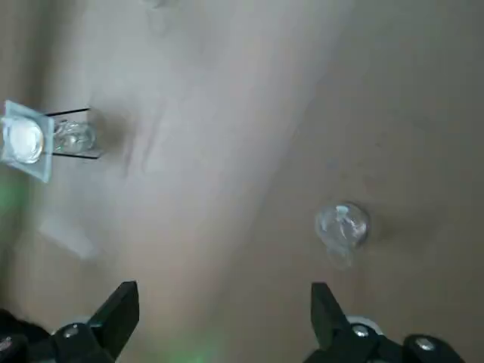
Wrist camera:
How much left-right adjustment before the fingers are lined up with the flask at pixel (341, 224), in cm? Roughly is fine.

18 cm right

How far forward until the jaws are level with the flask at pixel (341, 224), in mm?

361 mm

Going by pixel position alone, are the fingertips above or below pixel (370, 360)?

above

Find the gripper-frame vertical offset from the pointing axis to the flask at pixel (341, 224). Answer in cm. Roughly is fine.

6 cm down

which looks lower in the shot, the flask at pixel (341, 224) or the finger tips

the finger tips

